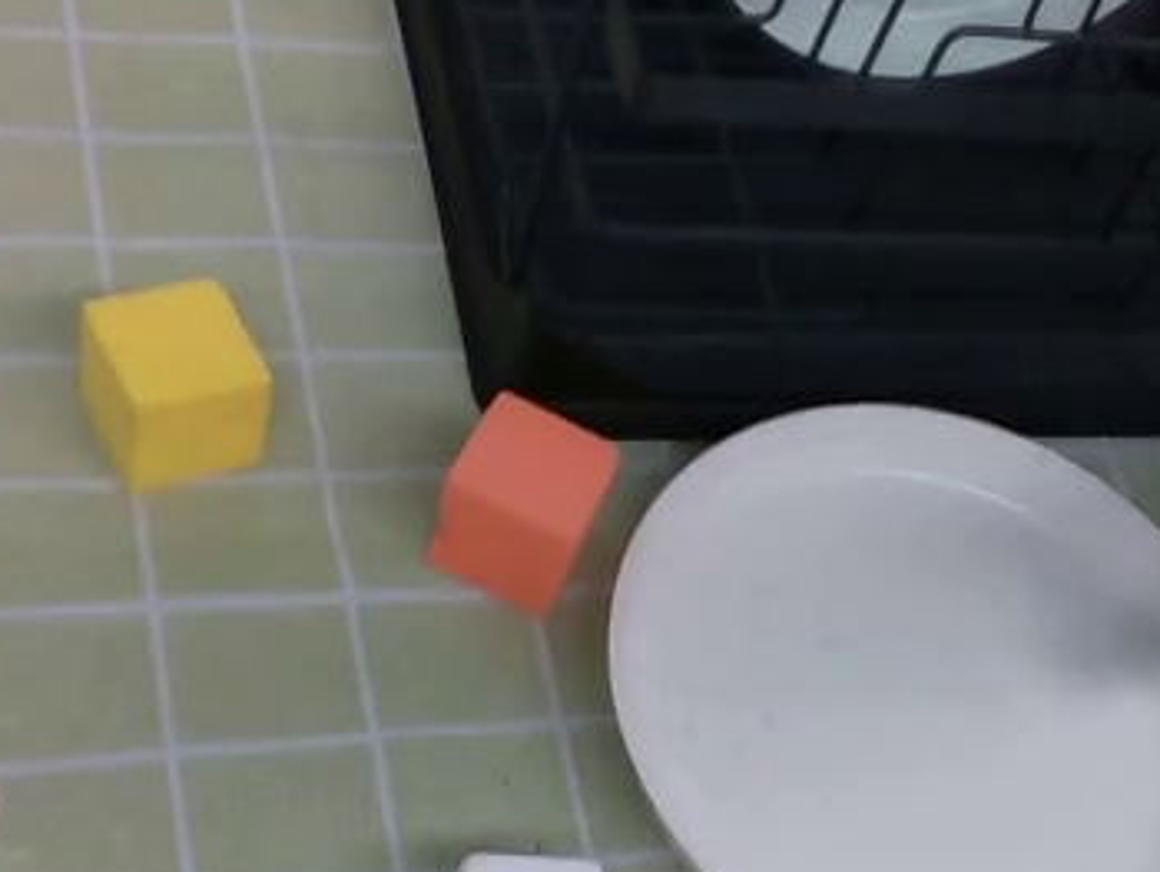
If a lidar swept both from the same distance, which of the orange cube at [528, 482] or the white plate at [926, 727] would it hit with fewer beams?
Answer: The orange cube.
Photographed from the same distance, which would take up fewer pixels in the image, the orange cube at [528, 482] or the white plate at [926, 727]?
Answer: The orange cube.
